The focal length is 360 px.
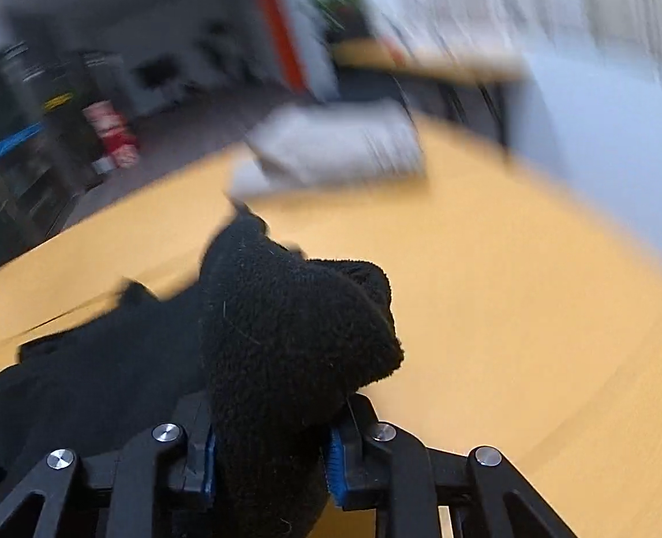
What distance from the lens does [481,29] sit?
1.214 metres

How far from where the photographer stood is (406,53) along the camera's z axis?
162.1cm

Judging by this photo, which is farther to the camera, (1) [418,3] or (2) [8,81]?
(2) [8,81]

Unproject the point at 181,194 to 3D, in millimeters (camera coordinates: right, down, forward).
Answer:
(-308, -157, 685)

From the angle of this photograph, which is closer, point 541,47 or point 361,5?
point 541,47

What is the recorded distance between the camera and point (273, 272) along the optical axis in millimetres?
89

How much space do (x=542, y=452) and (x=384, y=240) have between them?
0.289 meters

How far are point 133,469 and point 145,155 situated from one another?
4.901 m

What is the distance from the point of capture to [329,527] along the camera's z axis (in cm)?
19.4

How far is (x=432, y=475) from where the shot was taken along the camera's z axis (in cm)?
7.0

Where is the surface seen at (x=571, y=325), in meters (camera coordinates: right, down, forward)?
(0.223, 0.049, 0.269)

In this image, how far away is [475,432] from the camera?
225 millimetres

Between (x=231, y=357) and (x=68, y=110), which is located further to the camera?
(x=68, y=110)

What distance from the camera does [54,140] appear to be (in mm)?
3072

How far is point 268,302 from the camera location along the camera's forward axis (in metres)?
0.084

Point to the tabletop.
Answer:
(549,331)

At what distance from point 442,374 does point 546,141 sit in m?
1.394
